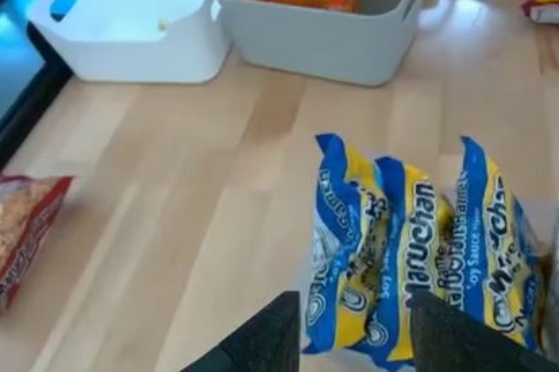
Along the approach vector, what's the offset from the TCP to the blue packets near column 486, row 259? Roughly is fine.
4 in.
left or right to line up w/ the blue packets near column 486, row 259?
Right.
